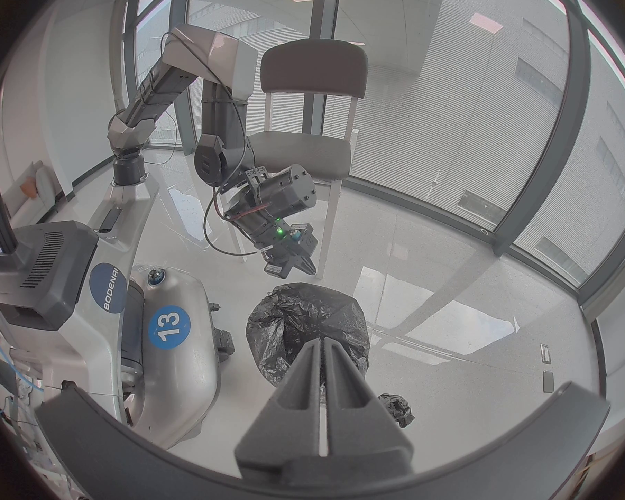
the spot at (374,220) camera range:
0.976 m.
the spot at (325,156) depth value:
0.432 m.
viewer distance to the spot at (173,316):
0.296 m.
